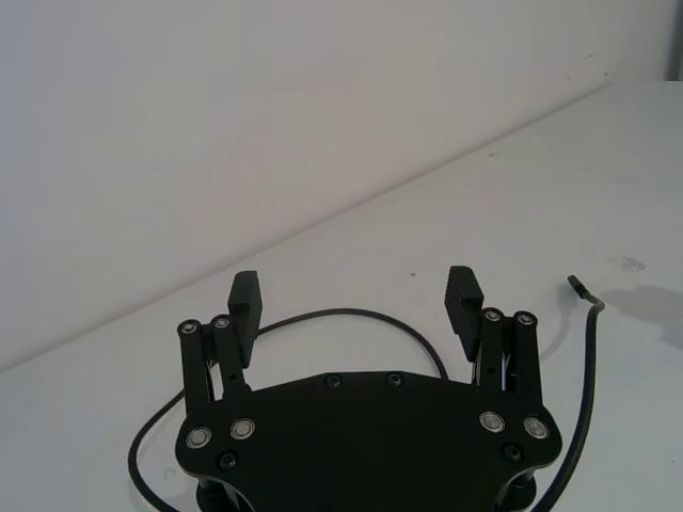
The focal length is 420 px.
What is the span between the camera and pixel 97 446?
1.176 feet

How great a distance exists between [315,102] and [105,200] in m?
0.256

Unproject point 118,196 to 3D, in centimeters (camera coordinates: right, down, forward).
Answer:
(-22.1, -6.1, 41.6)

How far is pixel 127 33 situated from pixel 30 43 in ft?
0.248

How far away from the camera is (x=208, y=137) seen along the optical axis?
0.445 meters

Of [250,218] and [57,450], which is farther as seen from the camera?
[250,218]

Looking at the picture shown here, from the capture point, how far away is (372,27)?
51.1 cm

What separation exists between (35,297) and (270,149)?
0.283 metres

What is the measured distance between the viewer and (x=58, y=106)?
36.5 cm

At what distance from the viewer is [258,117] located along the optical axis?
0.469 meters

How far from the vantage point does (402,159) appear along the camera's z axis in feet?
2.002

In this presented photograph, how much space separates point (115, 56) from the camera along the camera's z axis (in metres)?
0.377

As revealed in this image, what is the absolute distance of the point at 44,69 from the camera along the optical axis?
0.352m

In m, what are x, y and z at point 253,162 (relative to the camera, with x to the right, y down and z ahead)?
(-0.100, -0.109, 0.483)

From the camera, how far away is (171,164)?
0.433 m

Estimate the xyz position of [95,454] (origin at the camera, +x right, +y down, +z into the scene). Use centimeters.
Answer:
(-20.8, 16.7, 35.2)

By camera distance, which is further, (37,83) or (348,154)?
(348,154)

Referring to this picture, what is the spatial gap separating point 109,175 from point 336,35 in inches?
11.65

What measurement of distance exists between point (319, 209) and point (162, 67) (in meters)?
0.243

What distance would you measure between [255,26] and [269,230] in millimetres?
227

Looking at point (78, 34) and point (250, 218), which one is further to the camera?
point (250, 218)
